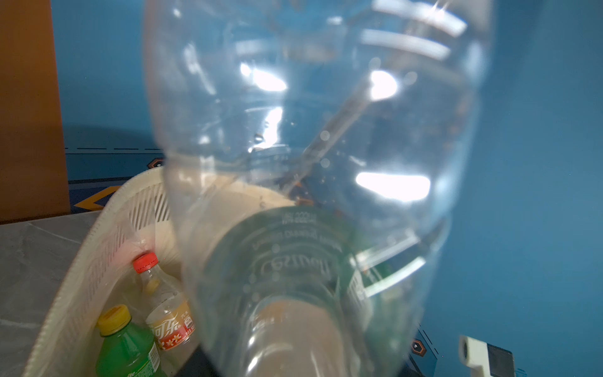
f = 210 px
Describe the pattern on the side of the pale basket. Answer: The basket's side has rows of small narrow openings.
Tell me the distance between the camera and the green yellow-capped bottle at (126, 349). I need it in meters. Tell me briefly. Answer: 0.263 meters or so.
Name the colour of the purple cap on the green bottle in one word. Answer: Yellow
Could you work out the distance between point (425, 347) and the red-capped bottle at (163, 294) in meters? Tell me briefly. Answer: Around 0.662 meters, point to point.
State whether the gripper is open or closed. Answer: It isn't clear, because the large clear bottle in front hides most of the gripper.
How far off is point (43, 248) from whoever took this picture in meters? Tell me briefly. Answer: The camera is 0.356 meters from point (43, 248).
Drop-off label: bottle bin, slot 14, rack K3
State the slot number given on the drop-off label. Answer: The slot number is 14.
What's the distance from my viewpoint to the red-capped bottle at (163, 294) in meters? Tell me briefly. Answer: It's 0.320 meters away.
